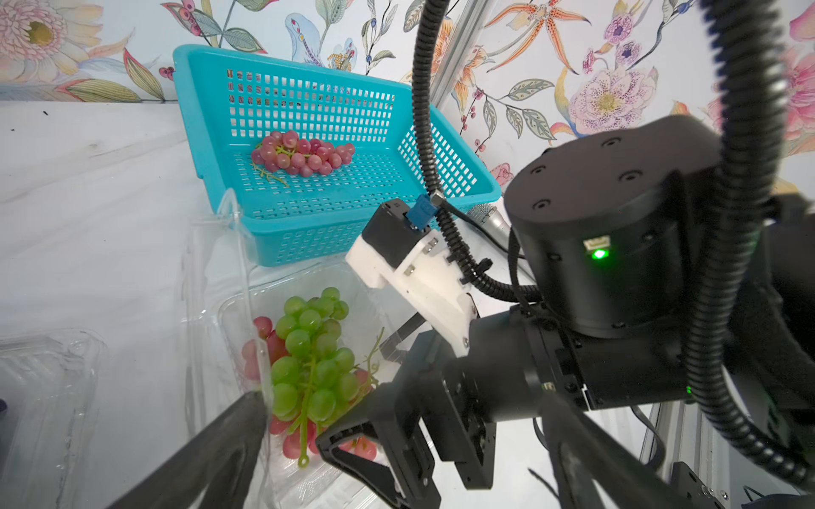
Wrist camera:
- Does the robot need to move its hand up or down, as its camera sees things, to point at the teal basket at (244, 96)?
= up
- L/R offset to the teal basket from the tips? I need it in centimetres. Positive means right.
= -20.1
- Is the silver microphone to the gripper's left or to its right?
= right
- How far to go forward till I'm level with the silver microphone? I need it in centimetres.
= 38.1
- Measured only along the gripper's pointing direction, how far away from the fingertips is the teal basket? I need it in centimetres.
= 34.1
